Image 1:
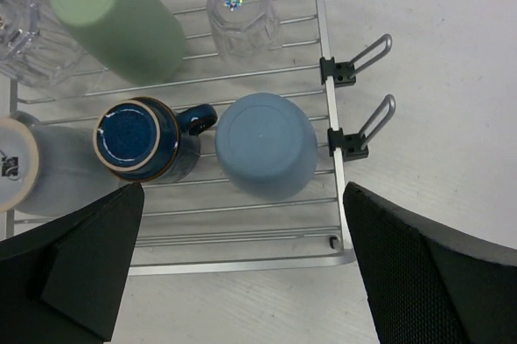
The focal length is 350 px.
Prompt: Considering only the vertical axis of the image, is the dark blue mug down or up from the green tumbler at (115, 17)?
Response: down

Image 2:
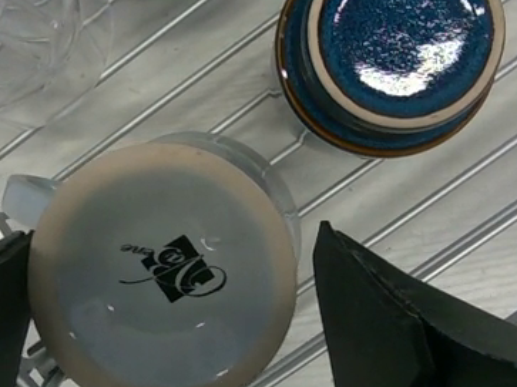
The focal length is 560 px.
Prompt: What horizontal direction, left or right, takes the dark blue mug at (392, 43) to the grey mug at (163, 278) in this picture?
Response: left

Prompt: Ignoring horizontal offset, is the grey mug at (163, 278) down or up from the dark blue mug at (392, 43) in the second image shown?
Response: down

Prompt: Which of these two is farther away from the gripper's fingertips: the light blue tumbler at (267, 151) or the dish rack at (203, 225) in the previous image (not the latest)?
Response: the dish rack

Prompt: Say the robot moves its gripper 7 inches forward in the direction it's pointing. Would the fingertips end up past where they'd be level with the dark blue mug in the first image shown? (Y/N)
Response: Y

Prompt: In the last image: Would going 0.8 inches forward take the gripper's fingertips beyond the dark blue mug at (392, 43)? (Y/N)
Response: N

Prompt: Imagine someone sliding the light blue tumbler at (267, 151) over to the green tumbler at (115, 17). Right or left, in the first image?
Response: left

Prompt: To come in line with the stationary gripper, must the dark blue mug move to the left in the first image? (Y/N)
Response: N

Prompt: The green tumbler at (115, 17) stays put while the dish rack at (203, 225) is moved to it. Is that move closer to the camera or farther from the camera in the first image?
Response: closer

